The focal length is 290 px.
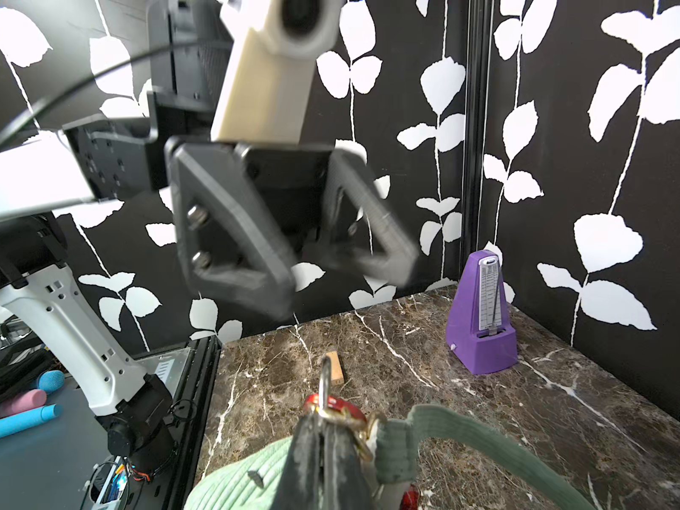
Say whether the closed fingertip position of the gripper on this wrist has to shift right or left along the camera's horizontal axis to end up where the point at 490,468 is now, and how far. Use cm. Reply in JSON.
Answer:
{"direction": "right", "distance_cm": 20.9}

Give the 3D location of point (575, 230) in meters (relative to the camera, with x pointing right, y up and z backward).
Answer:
(0.403, 0.039, -0.527)

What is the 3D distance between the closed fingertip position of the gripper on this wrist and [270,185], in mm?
104

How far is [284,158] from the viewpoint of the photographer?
143 millimetres

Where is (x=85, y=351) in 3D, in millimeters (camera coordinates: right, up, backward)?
(-333, -118, -344)

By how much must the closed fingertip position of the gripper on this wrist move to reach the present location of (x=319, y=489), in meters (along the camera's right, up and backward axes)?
(0.002, 0.002, 0.028)

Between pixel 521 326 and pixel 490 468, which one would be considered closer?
pixel 490 468

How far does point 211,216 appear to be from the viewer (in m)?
0.13

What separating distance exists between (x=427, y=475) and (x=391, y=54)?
698 millimetres

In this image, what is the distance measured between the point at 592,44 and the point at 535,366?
479 mm

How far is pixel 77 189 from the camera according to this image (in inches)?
7.79

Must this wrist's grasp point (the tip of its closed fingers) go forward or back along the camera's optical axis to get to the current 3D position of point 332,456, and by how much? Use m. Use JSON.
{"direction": "back", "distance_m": 0.023}

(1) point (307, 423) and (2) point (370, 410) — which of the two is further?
(2) point (370, 410)

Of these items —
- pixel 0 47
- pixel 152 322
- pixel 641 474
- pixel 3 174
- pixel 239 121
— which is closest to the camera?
pixel 239 121

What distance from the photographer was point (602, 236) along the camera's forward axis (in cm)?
48.9

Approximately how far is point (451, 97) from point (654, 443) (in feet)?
2.10

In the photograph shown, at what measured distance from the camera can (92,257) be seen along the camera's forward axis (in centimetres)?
61.2

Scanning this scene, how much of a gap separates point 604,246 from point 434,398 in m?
0.35

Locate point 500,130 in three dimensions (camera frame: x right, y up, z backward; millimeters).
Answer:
(336, 245, -641)

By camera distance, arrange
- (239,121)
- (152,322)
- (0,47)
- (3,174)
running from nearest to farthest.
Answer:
(239,121)
(3,174)
(0,47)
(152,322)

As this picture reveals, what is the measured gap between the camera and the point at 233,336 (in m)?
0.75

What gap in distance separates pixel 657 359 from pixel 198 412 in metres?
0.76

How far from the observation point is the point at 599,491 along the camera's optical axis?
0.37 m

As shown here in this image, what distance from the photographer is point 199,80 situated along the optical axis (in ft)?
0.52

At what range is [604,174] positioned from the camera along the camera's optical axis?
46.6 centimetres

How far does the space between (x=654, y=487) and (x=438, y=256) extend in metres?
0.53

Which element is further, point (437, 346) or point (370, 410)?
point (437, 346)
